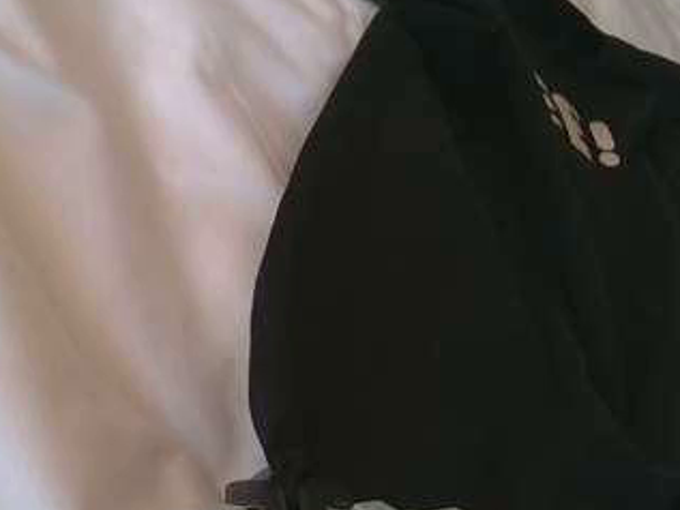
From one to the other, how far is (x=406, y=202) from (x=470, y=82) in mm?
133

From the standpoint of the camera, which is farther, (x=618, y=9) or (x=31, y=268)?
(x=618, y=9)

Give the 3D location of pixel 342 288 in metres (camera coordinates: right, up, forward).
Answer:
(0.000, -0.012, 0.291)

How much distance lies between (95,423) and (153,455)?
15mm

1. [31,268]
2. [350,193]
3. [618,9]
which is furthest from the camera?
[618,9]

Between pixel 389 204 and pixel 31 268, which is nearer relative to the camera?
pixel 31 268

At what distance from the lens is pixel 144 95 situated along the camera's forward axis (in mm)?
276

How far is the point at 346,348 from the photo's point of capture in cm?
27.5

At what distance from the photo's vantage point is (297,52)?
1.139ft

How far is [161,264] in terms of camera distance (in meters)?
0.23

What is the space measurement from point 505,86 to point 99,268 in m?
0.30

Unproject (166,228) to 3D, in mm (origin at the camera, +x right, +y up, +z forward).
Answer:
(-50, 8, 240)

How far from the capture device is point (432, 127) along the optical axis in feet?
1.25

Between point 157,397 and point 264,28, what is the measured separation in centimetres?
19.4

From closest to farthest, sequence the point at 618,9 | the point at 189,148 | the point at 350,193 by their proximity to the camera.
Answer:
the point at 189,148 → the point at 350,193 → the point at 618,9

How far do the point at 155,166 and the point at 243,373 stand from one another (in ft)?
0.24

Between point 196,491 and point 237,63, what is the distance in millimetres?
180

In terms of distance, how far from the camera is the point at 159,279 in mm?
224

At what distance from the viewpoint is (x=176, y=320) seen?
0.22m

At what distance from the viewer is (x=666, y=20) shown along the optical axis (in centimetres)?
106.2

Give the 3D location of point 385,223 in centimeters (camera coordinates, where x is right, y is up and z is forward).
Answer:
(1.6, 1.1, 32.5)

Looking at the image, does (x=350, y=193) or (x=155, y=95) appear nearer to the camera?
(x=155, y=95)

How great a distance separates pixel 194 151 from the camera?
0.27 metres
